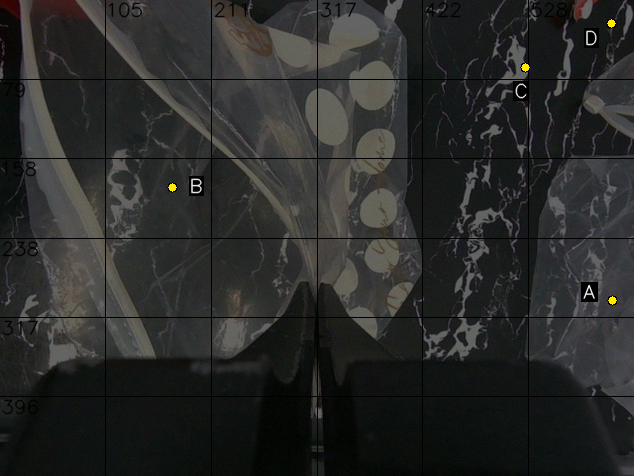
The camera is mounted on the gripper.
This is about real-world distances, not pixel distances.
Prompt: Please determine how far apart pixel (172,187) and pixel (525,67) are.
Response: They're about 32.7 centimetres apart.

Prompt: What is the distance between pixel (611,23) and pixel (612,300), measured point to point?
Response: Best guess: 27.3 centimetres.

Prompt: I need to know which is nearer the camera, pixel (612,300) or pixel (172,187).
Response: I'd say pixel (172,187).

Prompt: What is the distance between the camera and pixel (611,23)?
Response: Pixel (611,23) sits about 36.4 centimetres away.

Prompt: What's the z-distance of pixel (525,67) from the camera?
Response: Roughly 35.0 centimetres.

